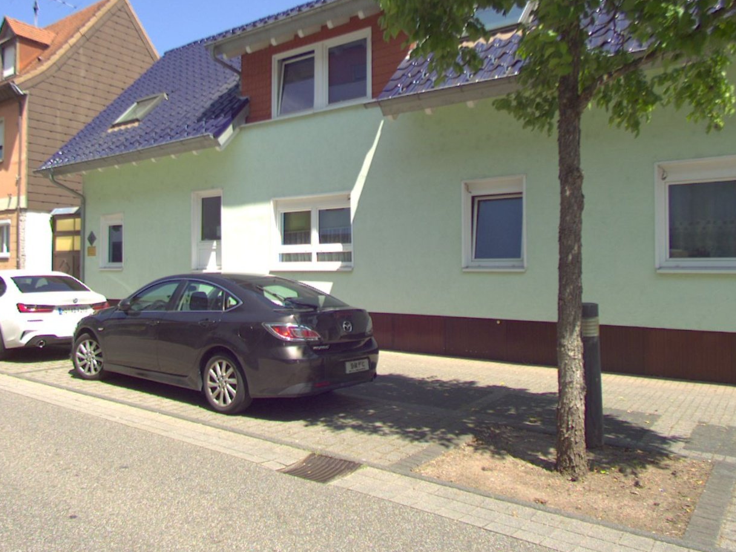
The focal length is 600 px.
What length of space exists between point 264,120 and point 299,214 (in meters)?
2.13

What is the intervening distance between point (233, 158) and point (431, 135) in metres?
4.65

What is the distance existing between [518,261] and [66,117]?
52.0 feet

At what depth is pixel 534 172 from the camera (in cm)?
938

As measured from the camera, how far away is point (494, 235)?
998cm

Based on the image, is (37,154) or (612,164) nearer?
(612,164)

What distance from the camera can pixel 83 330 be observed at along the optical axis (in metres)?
7.99

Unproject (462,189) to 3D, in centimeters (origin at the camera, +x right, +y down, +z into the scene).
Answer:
(150, -137, 998)

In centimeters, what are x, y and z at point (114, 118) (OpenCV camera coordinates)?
(-699, -421, 1583)

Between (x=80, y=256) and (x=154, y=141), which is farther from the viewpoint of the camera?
(x=80, y=256)

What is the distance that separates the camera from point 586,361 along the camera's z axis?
29.7 feet

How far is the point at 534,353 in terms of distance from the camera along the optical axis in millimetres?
9441

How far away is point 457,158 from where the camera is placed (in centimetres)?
1001

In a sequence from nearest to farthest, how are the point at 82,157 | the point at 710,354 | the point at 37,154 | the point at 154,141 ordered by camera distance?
the point at 710,354 → the point at 154,141 → the point at 82,157 → the point at 37,154

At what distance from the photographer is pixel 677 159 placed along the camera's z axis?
27.6ft

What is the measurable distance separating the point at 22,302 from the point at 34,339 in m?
0.60

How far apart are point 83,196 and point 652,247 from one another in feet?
44.9

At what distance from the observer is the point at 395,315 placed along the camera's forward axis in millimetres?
10654

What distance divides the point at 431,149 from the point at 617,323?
3.84 m

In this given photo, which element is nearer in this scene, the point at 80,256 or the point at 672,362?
the point at 672,362

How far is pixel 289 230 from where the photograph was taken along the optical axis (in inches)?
485

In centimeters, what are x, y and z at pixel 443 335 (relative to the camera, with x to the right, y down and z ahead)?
(122, 95, 1021)

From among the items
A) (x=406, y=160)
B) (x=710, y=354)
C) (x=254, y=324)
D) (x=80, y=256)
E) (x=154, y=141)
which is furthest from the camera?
(x=80, y=256)
